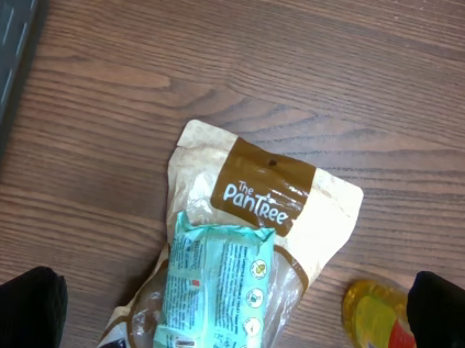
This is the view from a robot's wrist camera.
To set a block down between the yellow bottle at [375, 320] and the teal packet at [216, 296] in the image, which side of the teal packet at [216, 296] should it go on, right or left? right
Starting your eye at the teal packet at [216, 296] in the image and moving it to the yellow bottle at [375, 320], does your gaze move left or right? right
